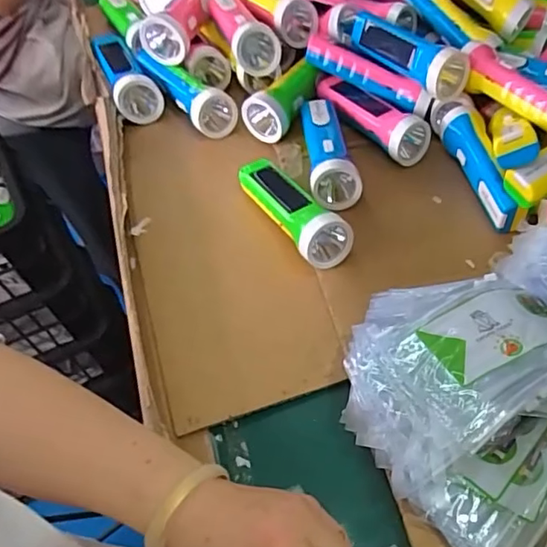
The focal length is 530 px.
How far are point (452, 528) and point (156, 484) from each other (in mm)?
203

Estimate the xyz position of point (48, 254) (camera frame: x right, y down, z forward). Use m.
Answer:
(-0.312, -0.014, 0.900)

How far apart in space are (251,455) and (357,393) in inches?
4.55

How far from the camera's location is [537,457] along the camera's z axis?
0.351 m

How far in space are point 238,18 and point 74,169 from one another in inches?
27.12

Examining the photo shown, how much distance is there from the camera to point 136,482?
1.120ft

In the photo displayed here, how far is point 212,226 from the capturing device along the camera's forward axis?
63.2 cm

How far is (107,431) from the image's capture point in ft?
1.189

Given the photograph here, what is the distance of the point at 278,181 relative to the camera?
0.625 m

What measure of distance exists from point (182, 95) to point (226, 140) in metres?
0.077

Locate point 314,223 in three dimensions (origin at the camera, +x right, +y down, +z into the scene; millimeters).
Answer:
(47, -45, 546)

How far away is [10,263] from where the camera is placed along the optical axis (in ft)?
2.855

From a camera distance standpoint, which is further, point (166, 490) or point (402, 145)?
point (402, 145)

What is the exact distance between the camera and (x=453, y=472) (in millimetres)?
351

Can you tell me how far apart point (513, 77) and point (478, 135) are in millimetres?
80

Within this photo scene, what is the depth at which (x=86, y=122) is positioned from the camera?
1249mm

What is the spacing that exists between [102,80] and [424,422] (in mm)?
625

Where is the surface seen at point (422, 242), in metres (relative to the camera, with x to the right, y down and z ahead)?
(0.166, -0.031, 0.575)

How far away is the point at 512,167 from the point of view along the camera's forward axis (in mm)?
515
